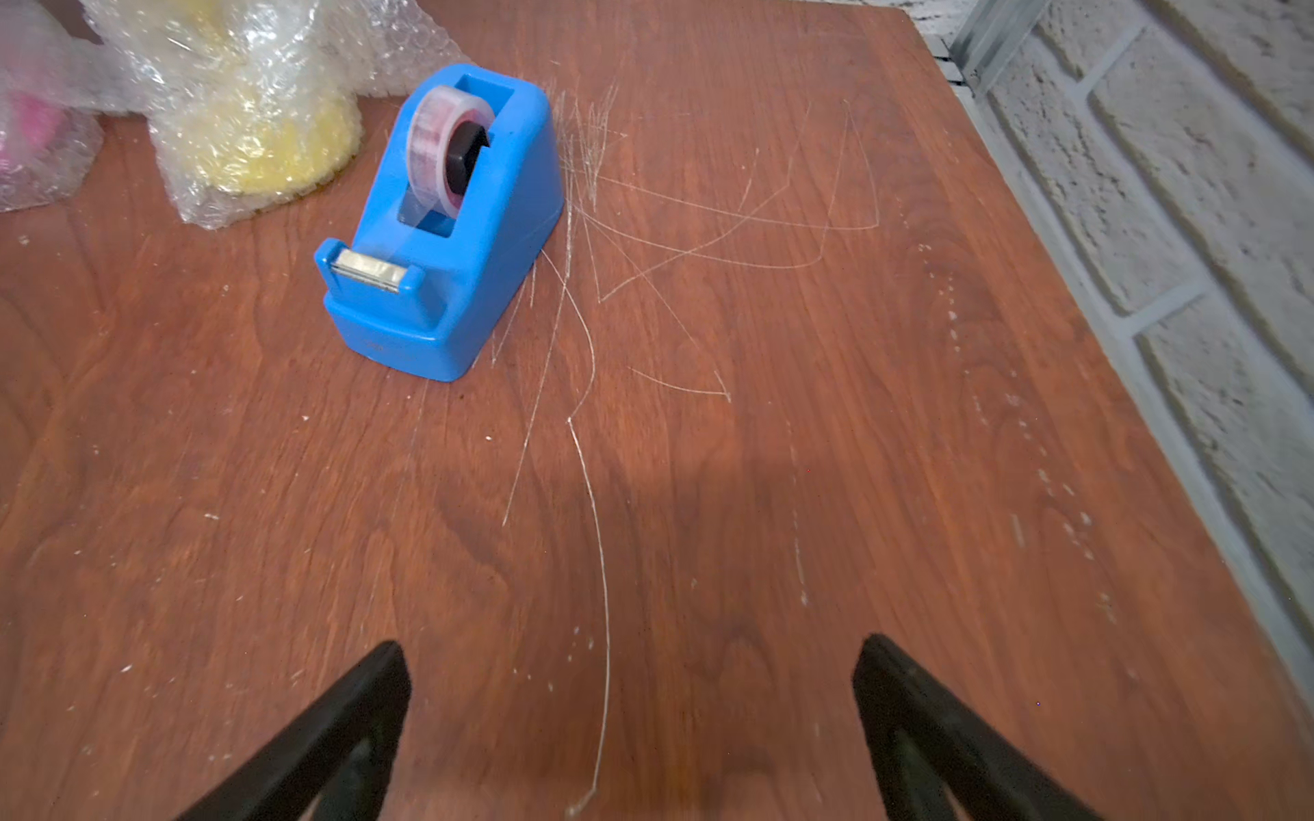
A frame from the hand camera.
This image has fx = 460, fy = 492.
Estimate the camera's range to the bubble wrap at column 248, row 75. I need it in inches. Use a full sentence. From where the picture was taken, the bubble wrap at column 248, row 75 is about 6.9in away.
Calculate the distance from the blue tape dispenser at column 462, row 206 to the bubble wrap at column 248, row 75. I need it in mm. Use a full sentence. As the crow flies, the blue tape dispenser at column 462, row 206 to the bubble wrap at column 248, row 75 is 100mm.
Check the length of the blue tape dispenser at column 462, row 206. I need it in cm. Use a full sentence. At its longest, the blue tape dispenser at column 462, row 206 measures roughly 11.8cm.
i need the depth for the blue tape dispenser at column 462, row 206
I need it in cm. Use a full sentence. The blue tape dispenser at column 462, row 206 lies at roughly 16.8cm from the camera.
